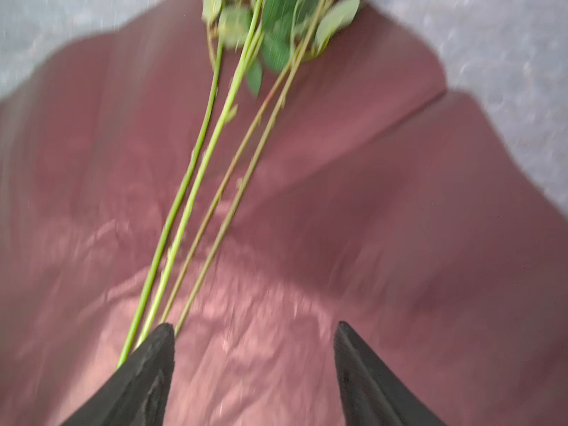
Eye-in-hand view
To centre the wrapping paper at (395, 231) in the photo, should the wrapping paper at (395, 231) be slid right or left, as seen from the camera? left
Hit the wrapping paper at (395, 231) sideways toward the nearest side edge of the frame. Which way is that, right or left? right
